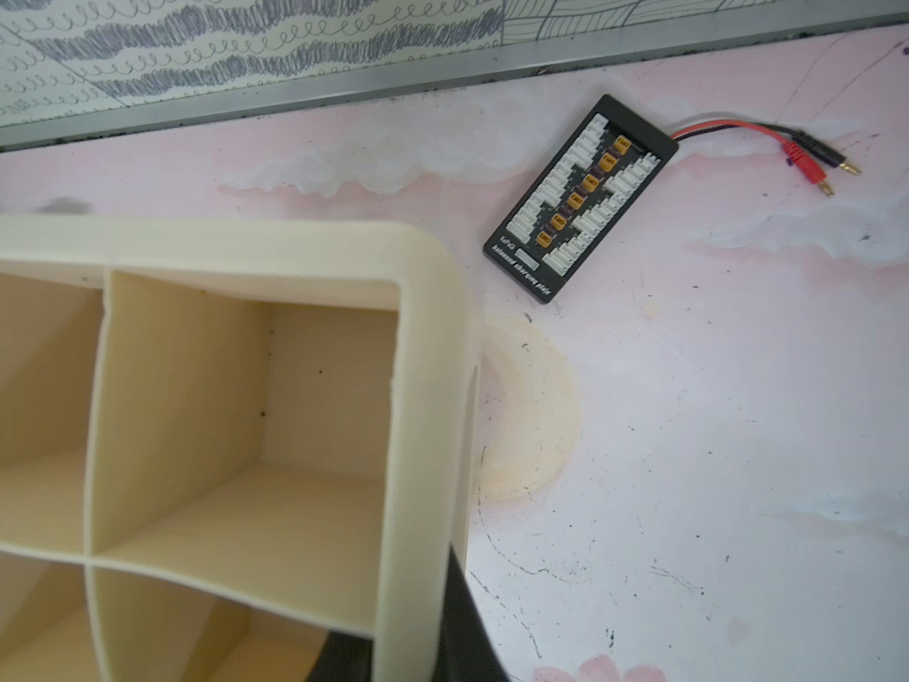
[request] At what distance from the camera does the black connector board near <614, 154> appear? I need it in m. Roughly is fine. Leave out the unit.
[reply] 0.29
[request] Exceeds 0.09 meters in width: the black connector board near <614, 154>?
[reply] No
